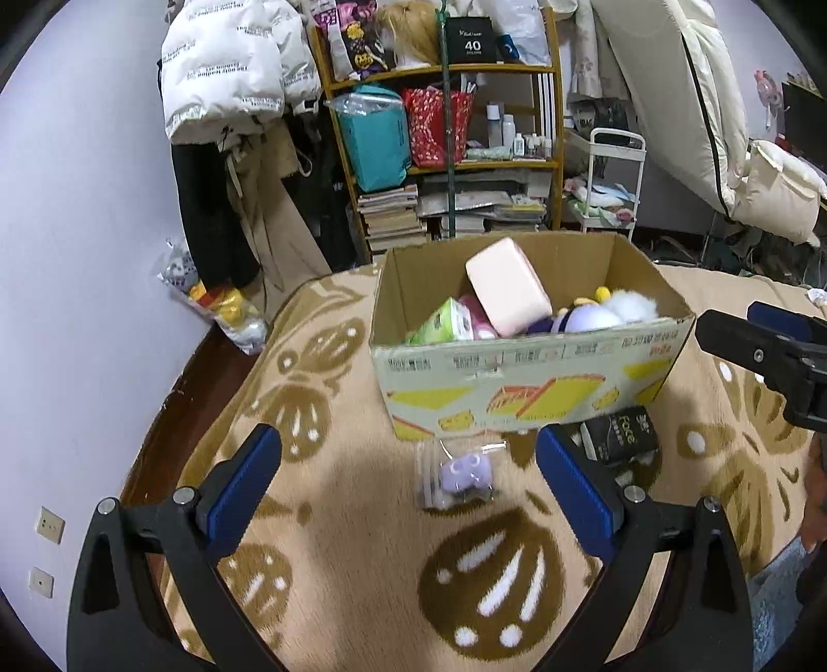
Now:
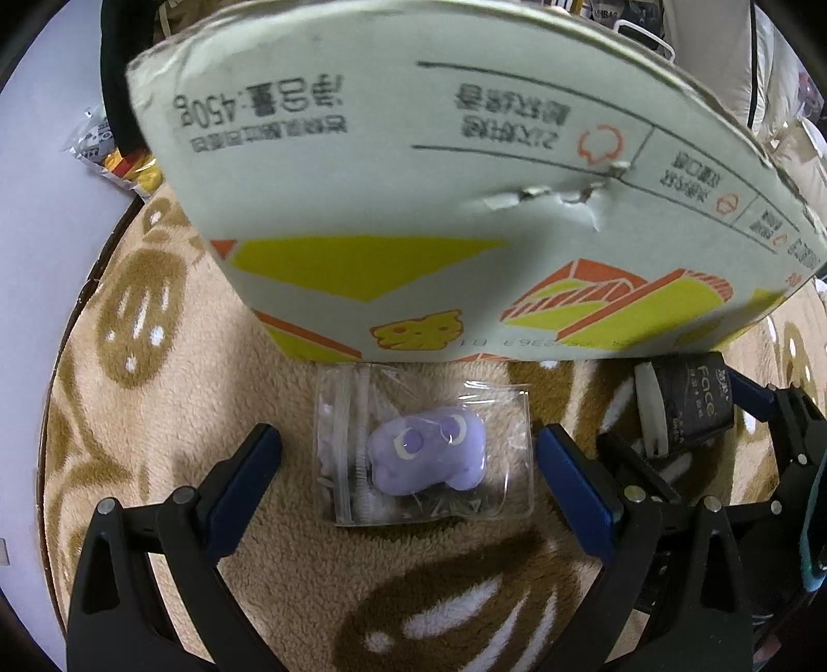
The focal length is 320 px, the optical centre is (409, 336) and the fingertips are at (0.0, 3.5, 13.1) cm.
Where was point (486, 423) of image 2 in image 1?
[490, 458]
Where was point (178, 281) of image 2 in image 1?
[322, 404]
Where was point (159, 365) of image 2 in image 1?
[316, 449]
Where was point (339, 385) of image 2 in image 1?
[425, 450]
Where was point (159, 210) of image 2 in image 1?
[290, 358]
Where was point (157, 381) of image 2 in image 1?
[315, 457]
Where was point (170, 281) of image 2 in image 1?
[315, 404]
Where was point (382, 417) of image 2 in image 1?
[444, 461]
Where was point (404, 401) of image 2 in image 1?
[453, 453]
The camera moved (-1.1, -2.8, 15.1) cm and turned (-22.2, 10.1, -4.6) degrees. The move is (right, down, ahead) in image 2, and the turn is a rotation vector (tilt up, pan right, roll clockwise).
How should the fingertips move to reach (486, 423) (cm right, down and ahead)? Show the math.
In image 1: (490, 458)
Lens distortion: too large to triangulate
Estimated depth ≈ 11.3 cm
Right of the camera ≈ 2.8 cm
Down from the camera ≈ 3.2 cm
From the fingertips = (right, down, depth) - fingertips = (2.8, 3.2, 11.3) - (0.0, 3.5, 13.1) = (2.8, -0.3, -1.8) cm
Is that point where the fingertips would close? maybe
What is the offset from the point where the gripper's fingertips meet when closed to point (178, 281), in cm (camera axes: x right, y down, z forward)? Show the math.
In image 1: (322, 404)
Lens distortion: too large to triangulate
Estimated depth ≈ 14.9 cm
Right of the camera ≈ -13.5 cm
Down from the camera ≈ -3.2 cm
From the fingertips = (right, down, depth) - fingertips = (-13.5, -3.2, 14.9) - (0.0, 3.5, 13.1) = (-13.5, -6.7, 1.8) cm
Is that point where the fingertips would close? no
